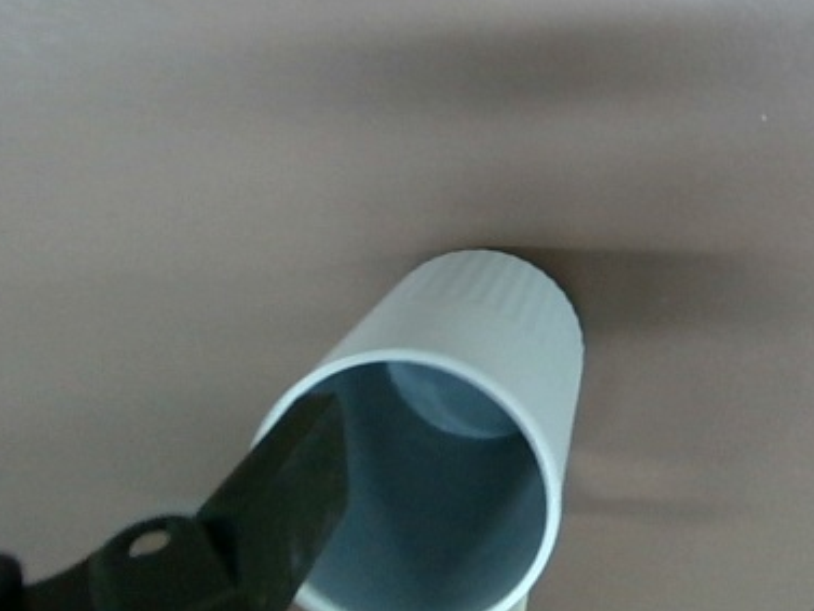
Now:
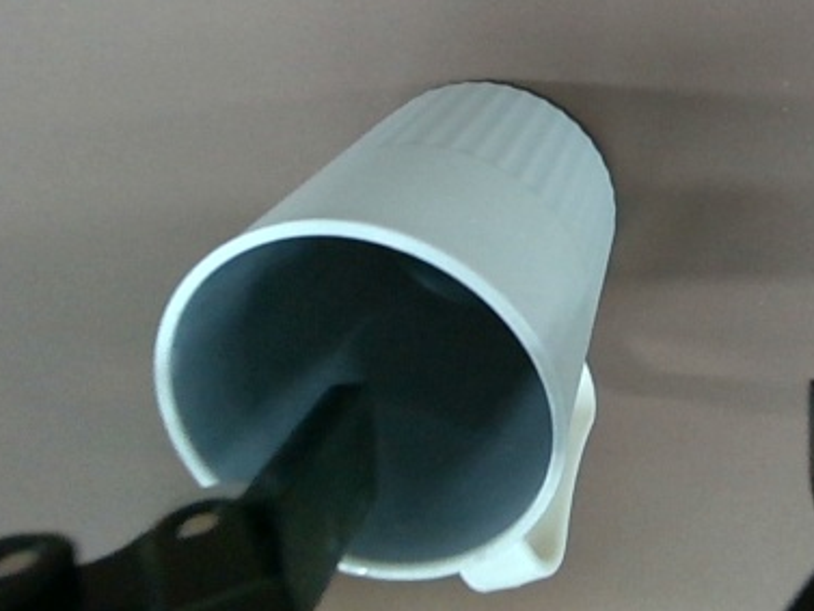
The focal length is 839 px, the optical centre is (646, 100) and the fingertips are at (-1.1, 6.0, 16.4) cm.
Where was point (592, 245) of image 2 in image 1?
[569, 372]
